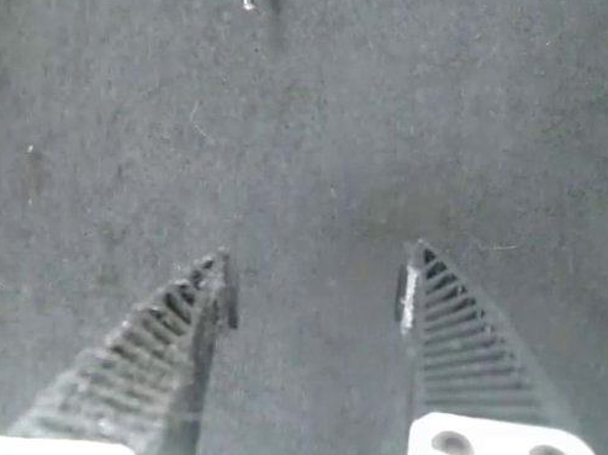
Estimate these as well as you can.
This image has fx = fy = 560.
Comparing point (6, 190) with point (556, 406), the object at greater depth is point (6, 190).
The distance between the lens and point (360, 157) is 17 cm.
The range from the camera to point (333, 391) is 17 cm.
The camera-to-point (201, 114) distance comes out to 17 cm.
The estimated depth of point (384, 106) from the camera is 17 cm.
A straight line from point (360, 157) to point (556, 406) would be 10 cm long.
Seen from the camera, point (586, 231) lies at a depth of 18 cm.
